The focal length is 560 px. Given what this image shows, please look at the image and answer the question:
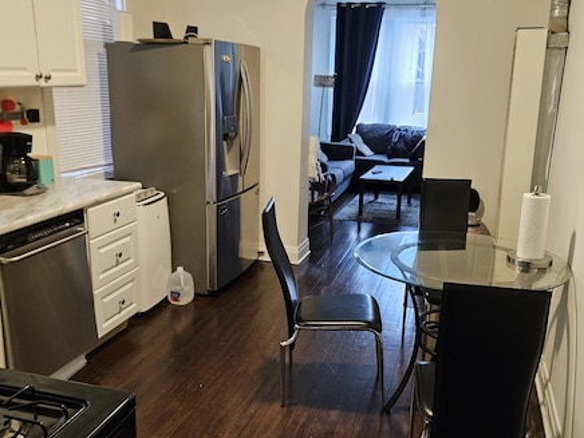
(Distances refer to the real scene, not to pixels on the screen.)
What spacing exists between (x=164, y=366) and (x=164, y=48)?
2.00m

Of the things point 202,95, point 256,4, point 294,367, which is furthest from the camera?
point 256,4

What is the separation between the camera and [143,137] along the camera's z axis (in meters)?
3.86

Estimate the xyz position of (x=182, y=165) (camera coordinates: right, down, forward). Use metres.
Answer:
(-0.73, -0.36, 3.81)

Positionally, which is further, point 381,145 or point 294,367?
point 381,145

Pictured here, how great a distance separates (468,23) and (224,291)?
2.63m

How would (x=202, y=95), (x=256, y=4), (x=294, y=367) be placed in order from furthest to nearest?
(x=256, y=4), (x=202, y=95), (x=294, y=367)

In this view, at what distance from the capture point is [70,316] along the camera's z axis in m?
2.83

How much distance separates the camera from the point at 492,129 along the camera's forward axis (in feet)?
13.6

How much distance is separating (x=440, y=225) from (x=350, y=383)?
1.07 metres

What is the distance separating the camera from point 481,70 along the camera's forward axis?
410 cm

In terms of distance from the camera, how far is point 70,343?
112 inches

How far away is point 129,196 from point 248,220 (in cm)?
131

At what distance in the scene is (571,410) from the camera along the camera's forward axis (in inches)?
84.3

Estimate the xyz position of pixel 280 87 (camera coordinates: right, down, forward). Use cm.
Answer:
(-9, -107, 459)

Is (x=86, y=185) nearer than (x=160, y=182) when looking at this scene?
Yes

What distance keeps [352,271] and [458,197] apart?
1.56 m

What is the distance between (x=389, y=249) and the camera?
9.14 feet

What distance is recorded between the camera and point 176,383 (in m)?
2.87

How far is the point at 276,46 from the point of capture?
14.9ft

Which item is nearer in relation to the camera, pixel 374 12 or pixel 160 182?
pixel 160 182

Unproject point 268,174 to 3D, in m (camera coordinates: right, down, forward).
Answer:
(-0.20, -0.37, 4.78)

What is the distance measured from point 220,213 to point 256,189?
0.71m
